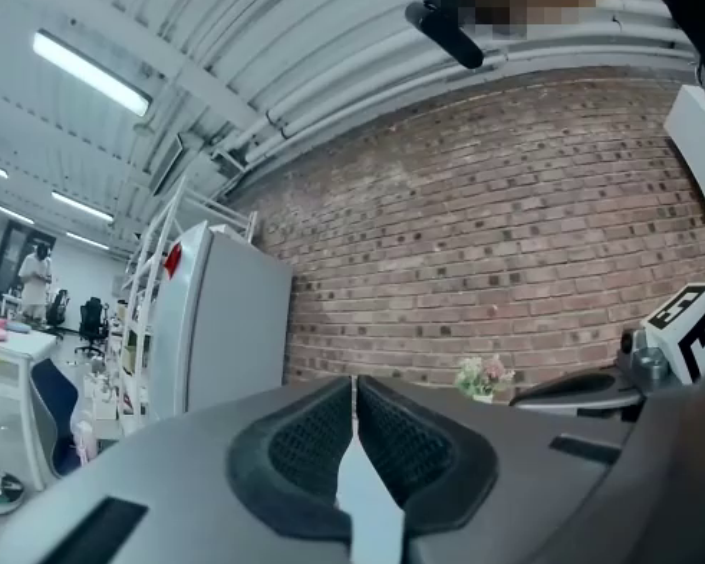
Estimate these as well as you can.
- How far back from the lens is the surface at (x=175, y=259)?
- 84.5 cm
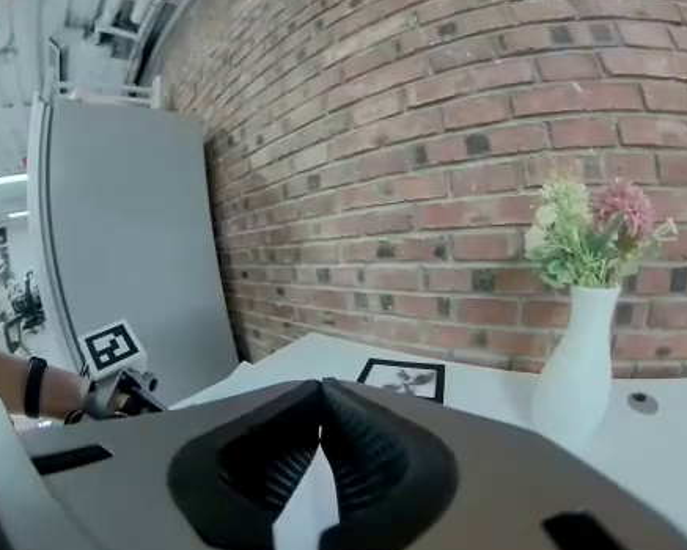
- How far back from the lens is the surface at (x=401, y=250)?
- 48.5 cm
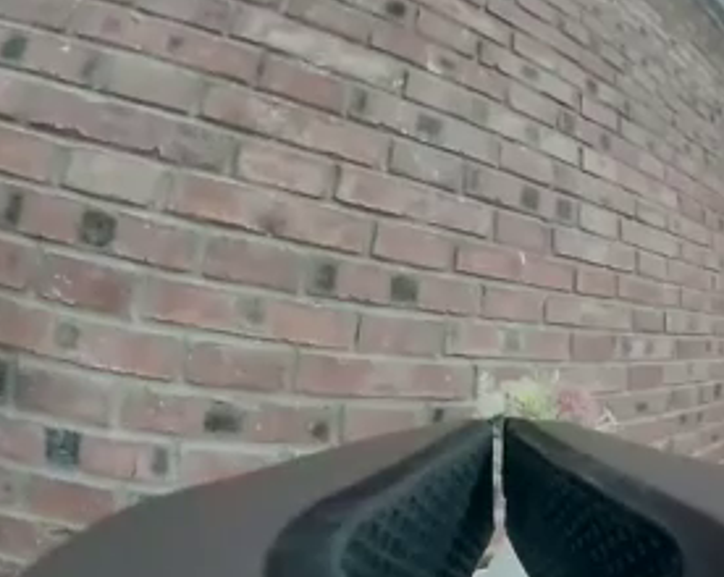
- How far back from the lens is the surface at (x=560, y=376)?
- 61.8 cm
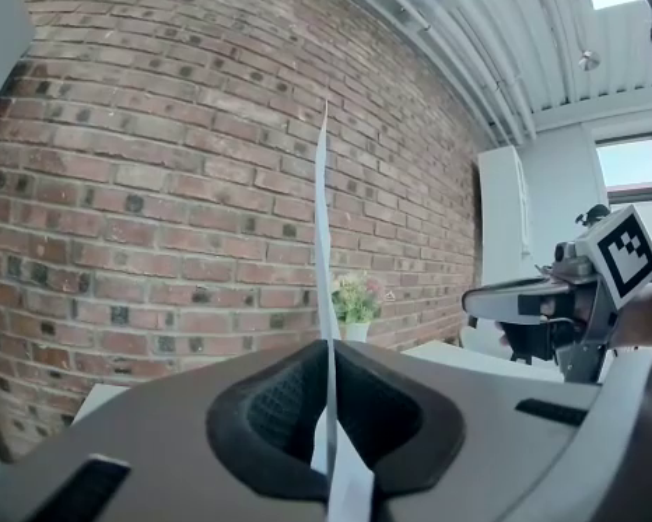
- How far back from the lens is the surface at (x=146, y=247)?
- 37.0 cm
